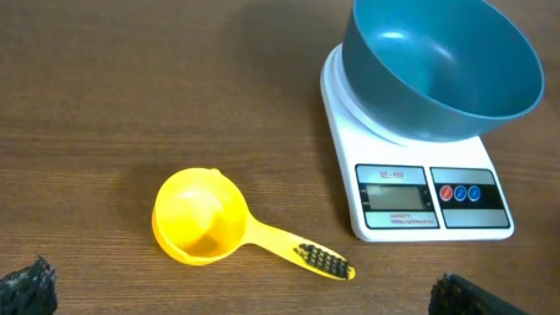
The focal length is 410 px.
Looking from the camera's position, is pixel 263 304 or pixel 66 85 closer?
pixel 263 304

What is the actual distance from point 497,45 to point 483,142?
10.6cm

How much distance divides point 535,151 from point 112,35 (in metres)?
0.459

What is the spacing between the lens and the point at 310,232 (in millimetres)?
321

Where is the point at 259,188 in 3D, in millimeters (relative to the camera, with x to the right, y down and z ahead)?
(-17, 25, 328)

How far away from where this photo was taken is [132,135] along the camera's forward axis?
318 millimetres

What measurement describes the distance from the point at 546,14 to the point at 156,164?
66.1 centimetres

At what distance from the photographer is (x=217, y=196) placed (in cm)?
29.1

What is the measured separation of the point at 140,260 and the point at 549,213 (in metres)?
0.385

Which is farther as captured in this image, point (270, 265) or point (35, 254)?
point (270, 265)

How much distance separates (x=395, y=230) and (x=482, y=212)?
92 mm

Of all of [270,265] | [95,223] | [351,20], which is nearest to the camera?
[95,223]

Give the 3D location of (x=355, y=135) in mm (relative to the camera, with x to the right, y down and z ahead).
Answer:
(65, -20, 359)

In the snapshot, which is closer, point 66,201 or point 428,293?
point 66,201

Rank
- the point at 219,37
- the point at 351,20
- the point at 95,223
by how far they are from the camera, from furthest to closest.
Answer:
the point at 219,37
the point at 351,20
the point at 95,223

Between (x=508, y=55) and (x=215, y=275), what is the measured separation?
1.044 ft

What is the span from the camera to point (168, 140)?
326mm

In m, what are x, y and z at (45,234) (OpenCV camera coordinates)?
(-0.157, 0.052, 0.258)

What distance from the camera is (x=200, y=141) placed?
0.335m

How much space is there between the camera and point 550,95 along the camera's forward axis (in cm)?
53.0

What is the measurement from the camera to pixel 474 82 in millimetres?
396

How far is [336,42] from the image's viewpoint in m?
0.461

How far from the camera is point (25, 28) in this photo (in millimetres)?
343
